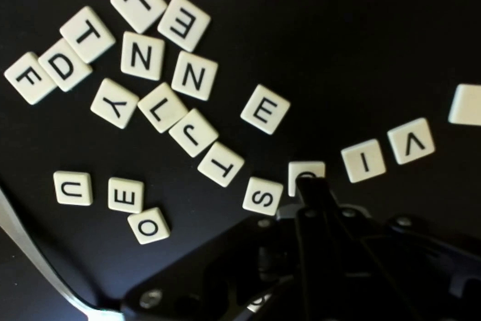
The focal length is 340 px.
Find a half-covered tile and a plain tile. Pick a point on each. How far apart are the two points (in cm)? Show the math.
Half-covered tile: at (306, 167), depth ~ 17.7 cm
Plain tile: at (474, 105), depth ~ 16.2 cm
Gap across the image ~ 8.5 cm
Depth gap = 17.7 - 16.2 = 1.5 cm
Straight-line distance = sqrt(gap across the image**2 + depth gap**2) = sqrt(8.5**2 + 1.5**2) = 8.6 cm
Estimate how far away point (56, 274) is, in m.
0.201
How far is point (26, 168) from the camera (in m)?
0.185
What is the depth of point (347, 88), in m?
0.163
